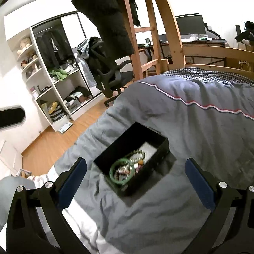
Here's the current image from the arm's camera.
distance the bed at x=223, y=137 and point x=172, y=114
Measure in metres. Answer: 0.195
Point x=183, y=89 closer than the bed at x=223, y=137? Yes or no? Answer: no
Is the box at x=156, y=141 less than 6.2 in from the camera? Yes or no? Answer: no
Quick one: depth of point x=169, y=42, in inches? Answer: 26.7
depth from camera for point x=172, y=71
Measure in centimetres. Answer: 77.4
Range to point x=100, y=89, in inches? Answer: 65.5
